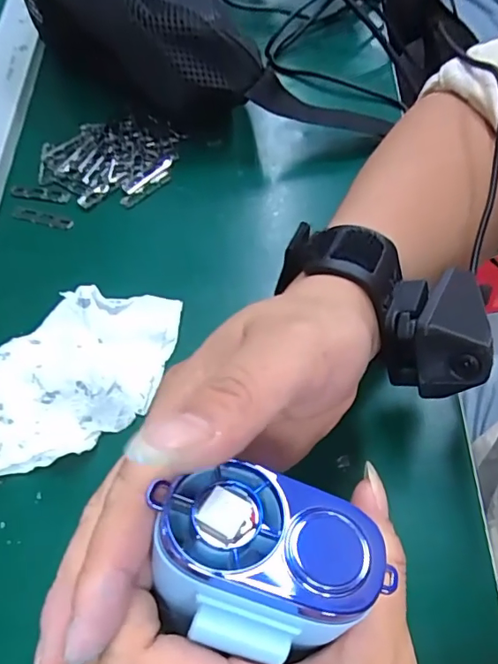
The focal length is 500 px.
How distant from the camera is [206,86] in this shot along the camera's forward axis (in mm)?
379

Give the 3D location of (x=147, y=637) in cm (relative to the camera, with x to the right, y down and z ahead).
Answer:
(-2.8, 8.5, 12.8)

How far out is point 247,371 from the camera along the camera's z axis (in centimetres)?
14.1

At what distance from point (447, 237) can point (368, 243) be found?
0.08 metres

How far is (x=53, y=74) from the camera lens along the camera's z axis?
1.636ft

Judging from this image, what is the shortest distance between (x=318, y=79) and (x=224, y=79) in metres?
0.10

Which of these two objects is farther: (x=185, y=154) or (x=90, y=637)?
(x=185, y=154)

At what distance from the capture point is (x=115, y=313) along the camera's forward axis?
0.32 m

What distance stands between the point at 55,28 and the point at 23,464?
344mm

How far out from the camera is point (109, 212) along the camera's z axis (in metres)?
0.39

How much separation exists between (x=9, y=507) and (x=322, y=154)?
12.77 inches

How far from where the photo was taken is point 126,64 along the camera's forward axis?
415 millimetres

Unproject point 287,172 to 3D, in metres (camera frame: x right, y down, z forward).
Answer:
(0.032, -0.110, 0.402)

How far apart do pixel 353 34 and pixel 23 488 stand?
1.507 ft

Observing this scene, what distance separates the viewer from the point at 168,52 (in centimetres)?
37.7

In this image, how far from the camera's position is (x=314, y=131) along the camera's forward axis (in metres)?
0.41

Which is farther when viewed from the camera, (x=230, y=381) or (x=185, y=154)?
(x=185, y=154)

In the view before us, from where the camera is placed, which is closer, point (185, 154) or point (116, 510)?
point (116, 510)

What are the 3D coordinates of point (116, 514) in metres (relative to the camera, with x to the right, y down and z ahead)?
(-0.036, 0.053, 0.137)

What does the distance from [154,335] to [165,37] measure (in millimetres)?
198

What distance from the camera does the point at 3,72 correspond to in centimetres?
47.7
